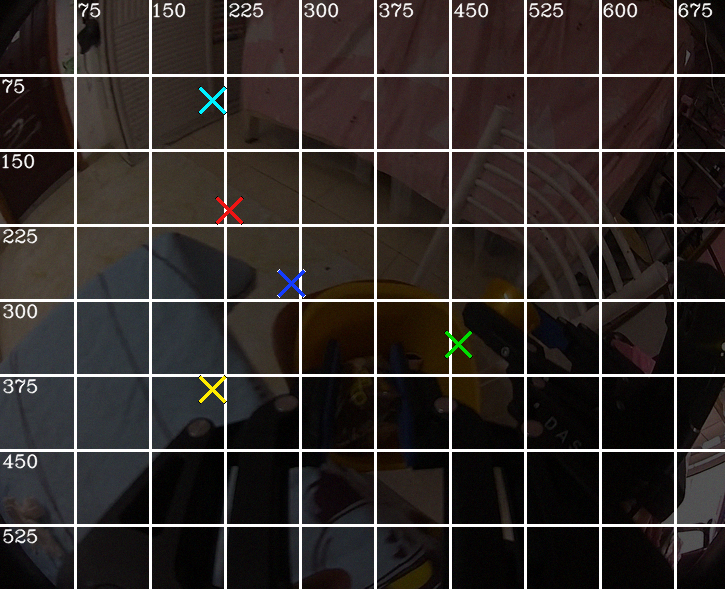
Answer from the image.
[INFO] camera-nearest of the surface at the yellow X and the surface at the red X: surface at the yellow X
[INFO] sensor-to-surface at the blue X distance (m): 1.089
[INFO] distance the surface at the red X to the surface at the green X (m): 1.266
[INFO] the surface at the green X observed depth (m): 0.353
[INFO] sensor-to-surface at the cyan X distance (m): 1.561
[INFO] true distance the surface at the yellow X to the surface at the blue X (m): 0.948
